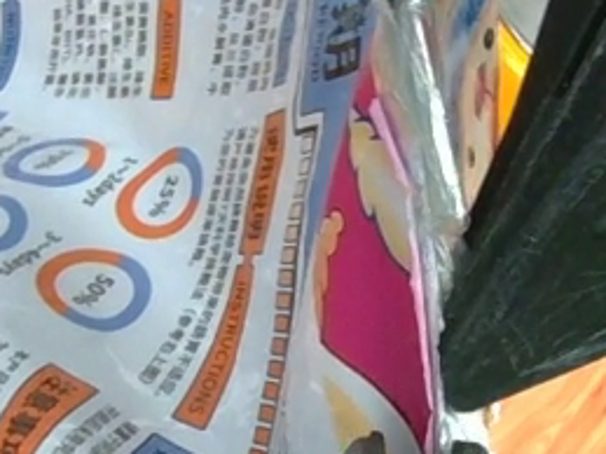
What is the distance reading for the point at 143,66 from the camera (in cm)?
26.4

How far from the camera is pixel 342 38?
8.40 inches

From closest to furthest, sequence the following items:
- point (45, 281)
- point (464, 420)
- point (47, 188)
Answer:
point (464, 420), point (45, 281), point (47, 188)

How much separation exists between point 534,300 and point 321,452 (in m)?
0.052

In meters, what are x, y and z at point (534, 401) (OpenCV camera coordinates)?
(0.108, 0.081, 0.458)

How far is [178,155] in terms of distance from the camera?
248 mm

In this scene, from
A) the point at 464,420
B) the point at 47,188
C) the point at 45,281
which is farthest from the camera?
the point at 47,188

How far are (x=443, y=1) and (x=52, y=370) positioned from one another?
4.12 inches

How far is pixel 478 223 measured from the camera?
14.8cm

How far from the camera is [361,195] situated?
6.76 inches

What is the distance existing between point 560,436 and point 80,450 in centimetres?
31.7

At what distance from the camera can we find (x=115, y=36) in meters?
0.271

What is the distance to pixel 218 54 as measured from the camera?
9.72 inches

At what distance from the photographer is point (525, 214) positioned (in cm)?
13.5

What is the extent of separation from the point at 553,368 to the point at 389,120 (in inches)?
2.02

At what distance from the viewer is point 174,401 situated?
0.683 ft

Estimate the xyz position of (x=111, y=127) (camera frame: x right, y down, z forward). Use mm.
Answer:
(-47, -24, 266)

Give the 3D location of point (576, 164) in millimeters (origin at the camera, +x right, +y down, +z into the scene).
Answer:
(35, -8, 128)

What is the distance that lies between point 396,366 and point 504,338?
0.022m

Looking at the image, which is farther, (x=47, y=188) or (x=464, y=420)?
(x=47, y=188)

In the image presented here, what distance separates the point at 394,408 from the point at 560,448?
1.075 ft

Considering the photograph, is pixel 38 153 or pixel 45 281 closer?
pixel 45 281
